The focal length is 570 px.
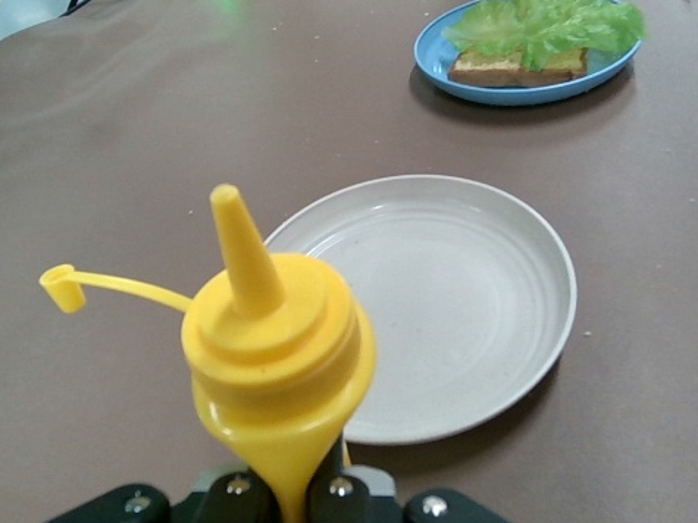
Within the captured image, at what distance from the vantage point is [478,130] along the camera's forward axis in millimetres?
467

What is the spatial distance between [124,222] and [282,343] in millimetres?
407

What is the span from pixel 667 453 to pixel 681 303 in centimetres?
9.1

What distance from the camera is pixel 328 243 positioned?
1.289 feet

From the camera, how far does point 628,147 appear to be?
41.4 centimetres

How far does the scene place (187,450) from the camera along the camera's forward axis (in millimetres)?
315

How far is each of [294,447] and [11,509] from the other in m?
0.28

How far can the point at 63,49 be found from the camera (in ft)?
2.67

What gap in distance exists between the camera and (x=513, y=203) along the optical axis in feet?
1.18

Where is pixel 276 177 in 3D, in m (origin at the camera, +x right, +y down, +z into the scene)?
(-0.061, -0.072, 0.479)

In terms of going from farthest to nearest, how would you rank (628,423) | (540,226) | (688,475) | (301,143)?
(301,143)
(540,226)
(628,423)
(688,475)

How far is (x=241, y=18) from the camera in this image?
749 mm

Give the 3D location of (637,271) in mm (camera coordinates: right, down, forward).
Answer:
(171, 6, 337)

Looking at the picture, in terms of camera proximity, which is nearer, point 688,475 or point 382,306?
point 688,475

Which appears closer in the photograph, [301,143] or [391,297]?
[391,297]

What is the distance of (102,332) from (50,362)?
0.04 metres

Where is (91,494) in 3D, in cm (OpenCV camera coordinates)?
(-13.8, 12.5, 30.8)

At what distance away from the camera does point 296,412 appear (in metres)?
0.12

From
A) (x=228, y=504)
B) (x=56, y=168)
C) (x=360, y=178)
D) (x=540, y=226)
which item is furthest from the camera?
(x=56, y=168)

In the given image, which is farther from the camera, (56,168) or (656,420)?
(56,168)

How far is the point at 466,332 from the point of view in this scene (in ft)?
1.06

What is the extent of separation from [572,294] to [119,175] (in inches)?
16.46

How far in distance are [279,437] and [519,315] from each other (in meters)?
0.23
